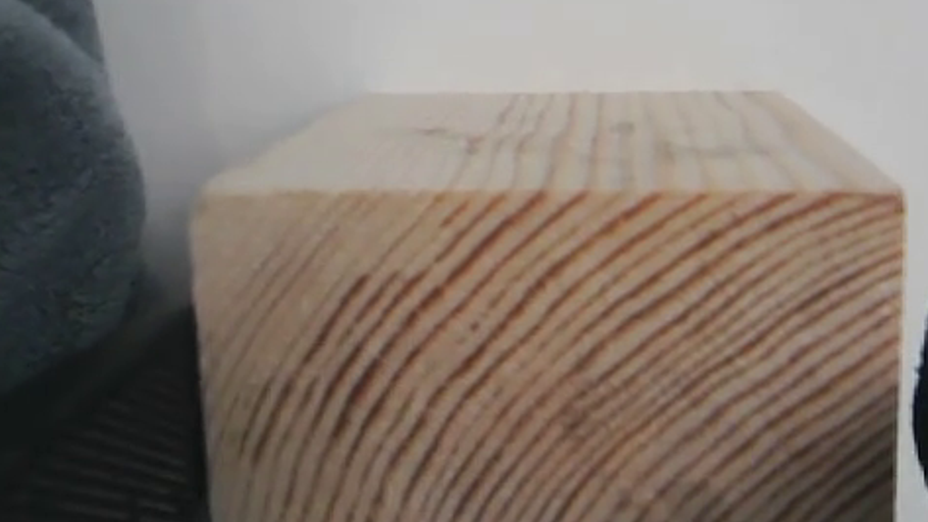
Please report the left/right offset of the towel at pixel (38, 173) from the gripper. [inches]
left by 3.3
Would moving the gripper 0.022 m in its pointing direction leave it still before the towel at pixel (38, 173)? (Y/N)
Y.
